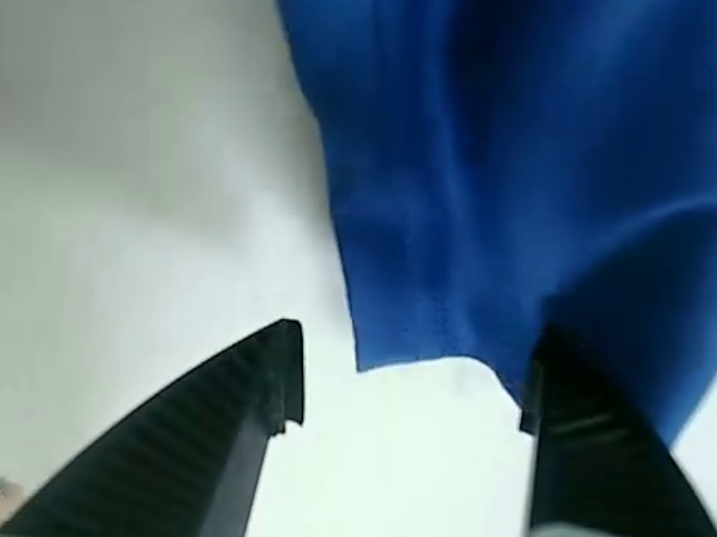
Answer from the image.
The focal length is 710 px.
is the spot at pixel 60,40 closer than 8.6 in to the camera Yes.
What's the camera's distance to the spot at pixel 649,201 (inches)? 4.4 in.
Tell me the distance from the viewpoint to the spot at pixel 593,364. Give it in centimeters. 11.9 cm.
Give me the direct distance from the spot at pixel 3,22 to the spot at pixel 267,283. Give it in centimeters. 6.5 cm.
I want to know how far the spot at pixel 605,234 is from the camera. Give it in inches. 4.6 in.
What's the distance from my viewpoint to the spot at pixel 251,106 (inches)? 4.8 in.
